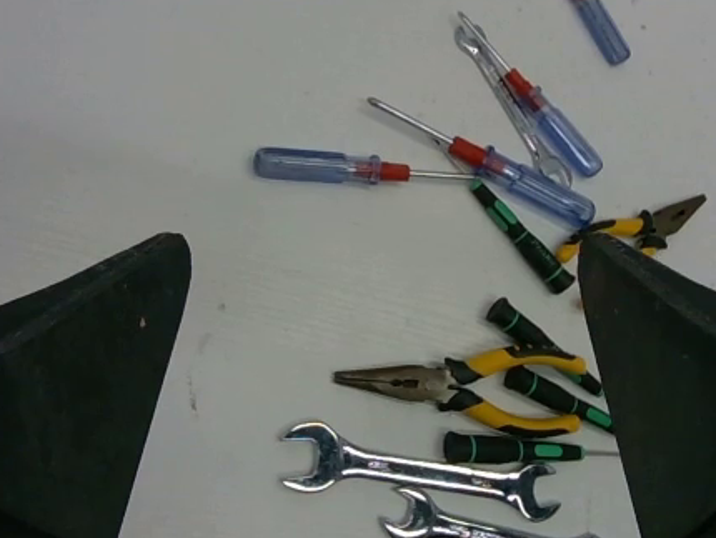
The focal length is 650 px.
Measuring sideways from the silver wrench at 545,160, which edge of the frame, left or right, could a ruler reach only in the longest distance?

Left

If the photo were rotated 180 degrees, which side would the pliers at 648,227 end up on, right or left?

Left

To keep clear of the silver wrench at 545,160, should the operator jog the gripper to the left or right, as seen in the camera image?

Left

